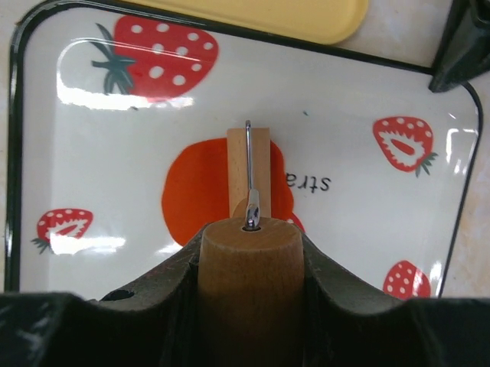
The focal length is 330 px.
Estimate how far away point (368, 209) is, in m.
0.289
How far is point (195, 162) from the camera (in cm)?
25.4
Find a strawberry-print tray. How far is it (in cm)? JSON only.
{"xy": [138, 79], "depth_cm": 23.6}
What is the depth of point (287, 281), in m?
0.094
